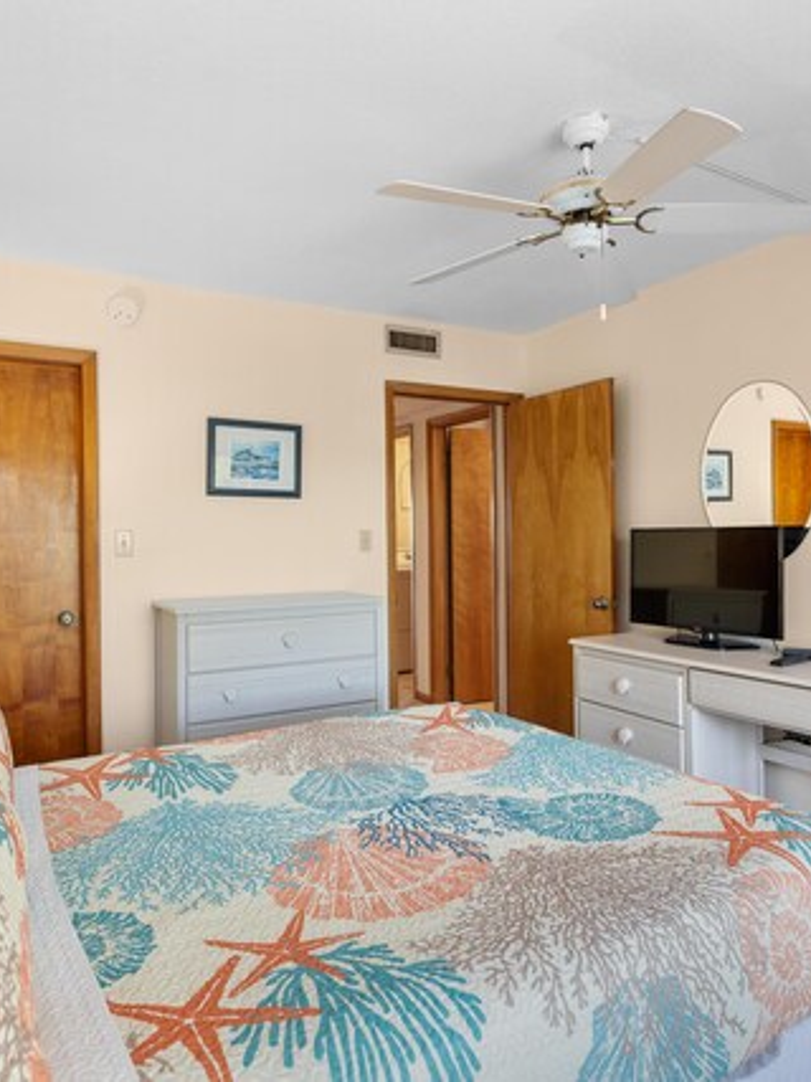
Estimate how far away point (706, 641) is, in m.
3.127
